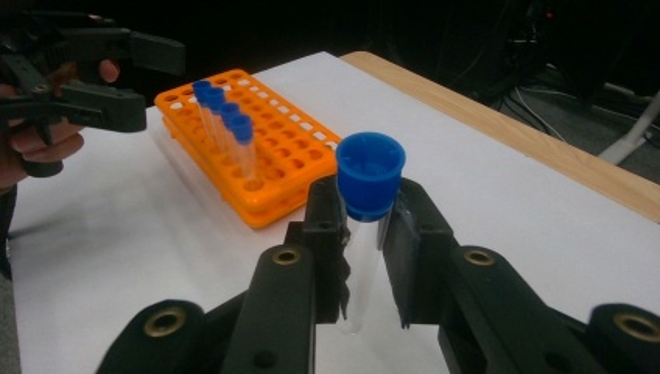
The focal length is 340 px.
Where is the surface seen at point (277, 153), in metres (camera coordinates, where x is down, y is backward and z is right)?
(-0.033, -0.339, -0.052)

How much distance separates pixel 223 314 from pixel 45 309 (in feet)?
0.988

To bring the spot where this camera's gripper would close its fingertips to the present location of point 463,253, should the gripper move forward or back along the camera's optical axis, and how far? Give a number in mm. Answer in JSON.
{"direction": "back", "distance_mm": 43}

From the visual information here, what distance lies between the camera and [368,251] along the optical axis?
87 millimetres

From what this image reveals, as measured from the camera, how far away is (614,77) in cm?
173.0

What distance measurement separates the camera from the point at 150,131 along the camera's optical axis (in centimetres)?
44.5

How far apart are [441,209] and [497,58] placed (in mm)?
1385

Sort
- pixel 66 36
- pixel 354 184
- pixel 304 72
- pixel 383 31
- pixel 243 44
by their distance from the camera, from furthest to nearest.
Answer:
pixel 383 31
pixel 243 44
pixel 304 72
pixel 66 36
pixel 354 184

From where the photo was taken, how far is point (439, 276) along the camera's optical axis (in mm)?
75

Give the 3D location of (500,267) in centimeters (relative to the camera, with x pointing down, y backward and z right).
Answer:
(1.6, -6.5, 3.3)

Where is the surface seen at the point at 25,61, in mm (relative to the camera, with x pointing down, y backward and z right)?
(-70, -190, -171)

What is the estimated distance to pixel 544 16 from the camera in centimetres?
171.9

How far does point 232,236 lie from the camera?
0.319 metres

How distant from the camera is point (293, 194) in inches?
12.57

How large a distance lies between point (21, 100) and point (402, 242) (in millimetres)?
205

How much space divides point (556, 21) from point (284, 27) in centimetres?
142.2

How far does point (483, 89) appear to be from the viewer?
1.536m

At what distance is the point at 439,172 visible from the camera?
383mm

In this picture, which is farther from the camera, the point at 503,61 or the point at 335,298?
the point at 503,61

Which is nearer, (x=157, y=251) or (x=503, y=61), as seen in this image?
(x=157, y=251)

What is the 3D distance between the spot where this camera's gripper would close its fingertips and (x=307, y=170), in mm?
203

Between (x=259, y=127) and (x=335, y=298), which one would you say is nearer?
(x=335, y=298)

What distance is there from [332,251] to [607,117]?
6.709 feet

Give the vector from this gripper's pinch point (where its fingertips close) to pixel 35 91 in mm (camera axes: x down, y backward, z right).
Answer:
(-55, -60, -160)

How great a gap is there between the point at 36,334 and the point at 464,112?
540 millimetres

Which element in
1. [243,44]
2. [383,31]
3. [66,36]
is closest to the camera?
[66,36]

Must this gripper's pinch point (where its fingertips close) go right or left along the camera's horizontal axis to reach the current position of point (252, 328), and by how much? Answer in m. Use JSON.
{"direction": "left", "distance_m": 0.020}
